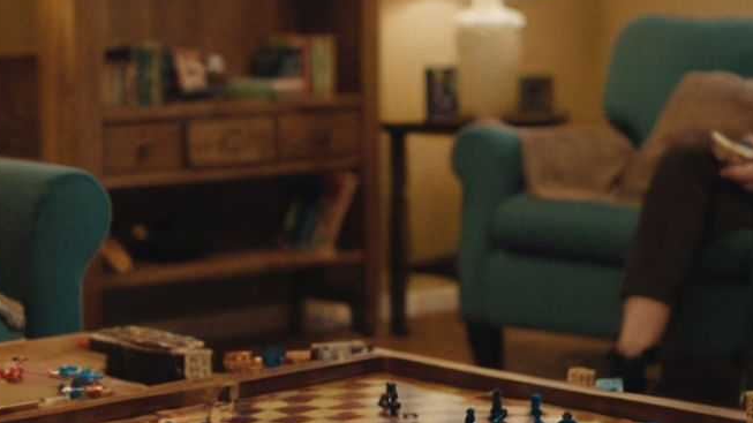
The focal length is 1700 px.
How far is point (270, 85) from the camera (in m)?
4.762
